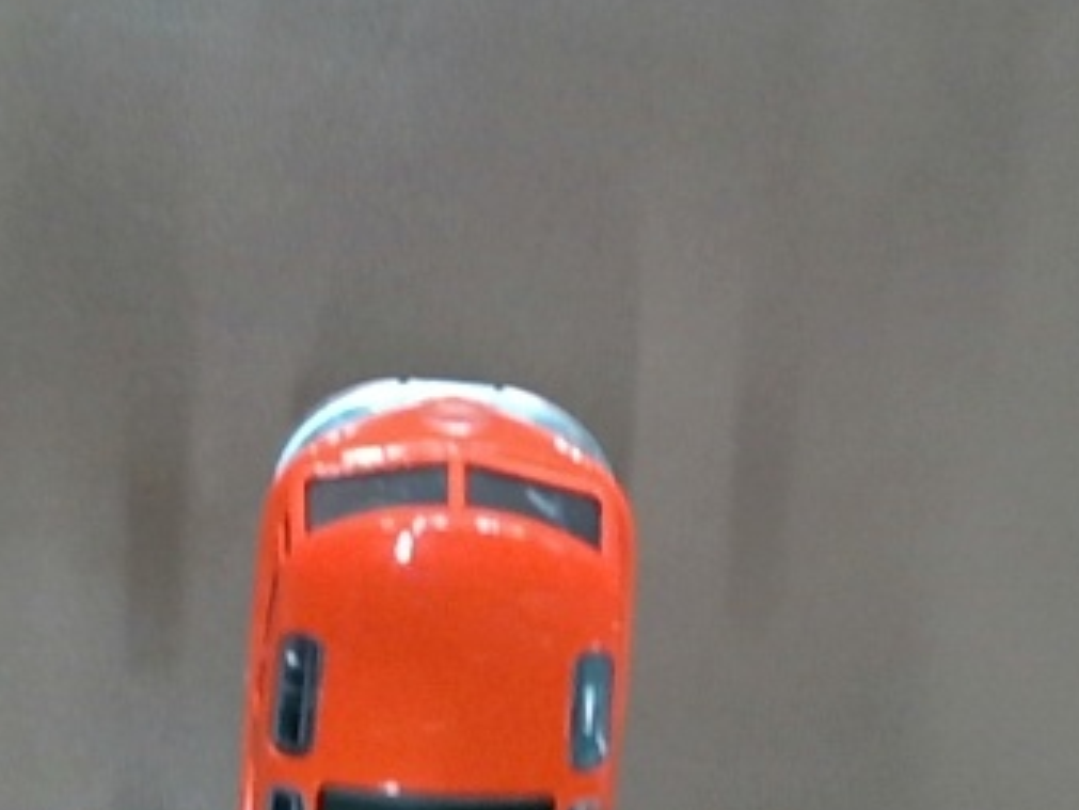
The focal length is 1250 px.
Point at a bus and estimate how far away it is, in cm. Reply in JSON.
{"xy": [446, 533], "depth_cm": 13.6}
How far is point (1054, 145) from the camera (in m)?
0.192
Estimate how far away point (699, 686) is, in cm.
19.6
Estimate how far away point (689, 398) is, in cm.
19.2
